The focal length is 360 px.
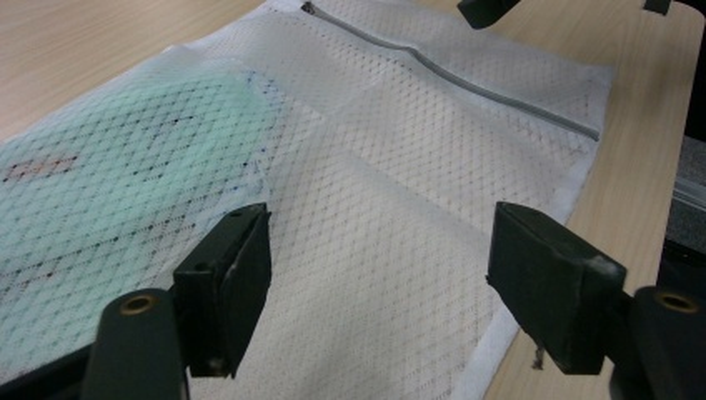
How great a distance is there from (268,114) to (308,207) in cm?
7.7

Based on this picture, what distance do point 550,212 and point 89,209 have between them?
0.812 feet

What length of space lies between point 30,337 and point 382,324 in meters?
0.149

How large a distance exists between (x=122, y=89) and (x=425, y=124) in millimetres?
194

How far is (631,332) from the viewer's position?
0.061 m

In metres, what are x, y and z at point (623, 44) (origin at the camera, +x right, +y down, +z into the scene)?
(0.248, -0.141, 0.326)

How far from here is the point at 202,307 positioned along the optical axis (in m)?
0.066

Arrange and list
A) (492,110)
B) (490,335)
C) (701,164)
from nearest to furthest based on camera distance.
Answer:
(490,335) → (492,110) → (701,164)

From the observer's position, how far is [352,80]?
27.1 cm

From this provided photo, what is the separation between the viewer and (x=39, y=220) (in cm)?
17.1

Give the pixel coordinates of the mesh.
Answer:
(400, 167)

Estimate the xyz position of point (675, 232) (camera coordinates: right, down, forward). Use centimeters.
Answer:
(95.4, 9.8, 105.3)

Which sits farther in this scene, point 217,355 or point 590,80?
point 590,80

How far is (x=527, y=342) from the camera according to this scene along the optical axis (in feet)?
0.545

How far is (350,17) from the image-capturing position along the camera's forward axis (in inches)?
12.90

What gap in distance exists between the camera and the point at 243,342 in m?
0.077

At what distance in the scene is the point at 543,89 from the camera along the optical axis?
28.2cm
